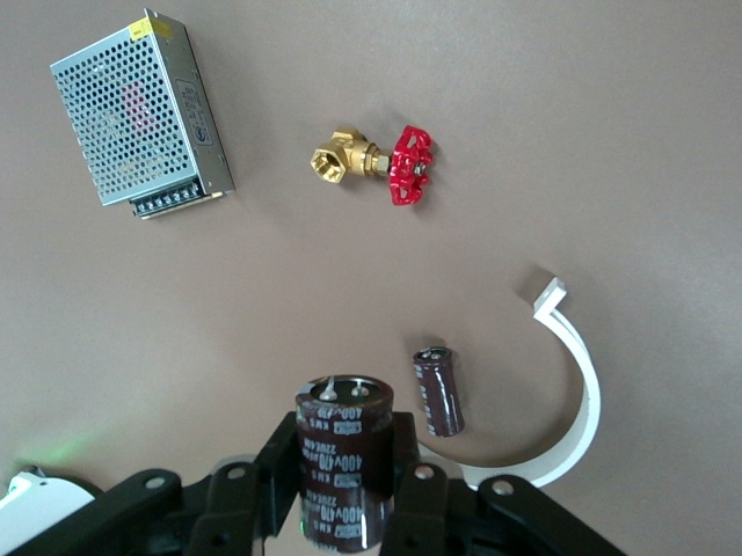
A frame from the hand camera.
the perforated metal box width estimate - 10.8 centimeters
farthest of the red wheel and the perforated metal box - the perforated metal box
